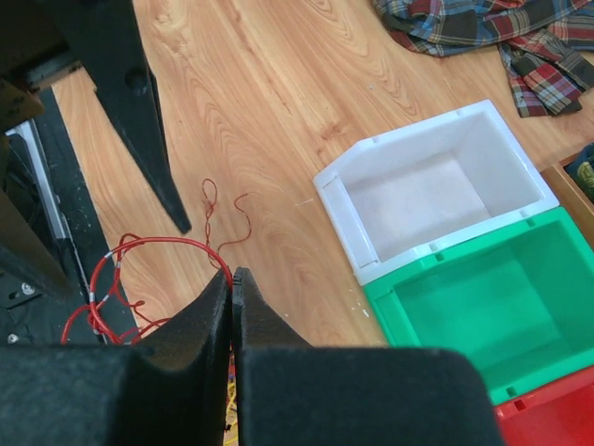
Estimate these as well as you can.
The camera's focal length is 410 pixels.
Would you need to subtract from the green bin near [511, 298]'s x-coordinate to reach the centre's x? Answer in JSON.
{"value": "yes"}
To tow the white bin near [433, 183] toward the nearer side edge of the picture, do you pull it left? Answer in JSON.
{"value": "no"}
